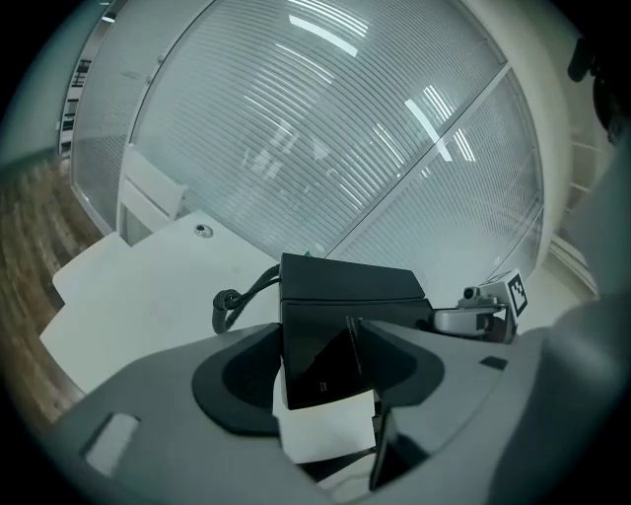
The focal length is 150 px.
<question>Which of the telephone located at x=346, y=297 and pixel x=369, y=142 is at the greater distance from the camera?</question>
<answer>pixel x=369, y=142</answer>
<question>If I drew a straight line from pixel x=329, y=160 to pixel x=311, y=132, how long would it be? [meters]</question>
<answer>0.109</answer>
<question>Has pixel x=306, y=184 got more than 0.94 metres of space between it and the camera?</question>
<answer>No</answer>
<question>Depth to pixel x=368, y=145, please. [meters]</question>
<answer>0.420</answer>
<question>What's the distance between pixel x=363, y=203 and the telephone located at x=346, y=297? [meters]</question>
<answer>0.496</answer>
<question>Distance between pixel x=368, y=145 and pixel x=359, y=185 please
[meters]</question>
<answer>0.142</answer>
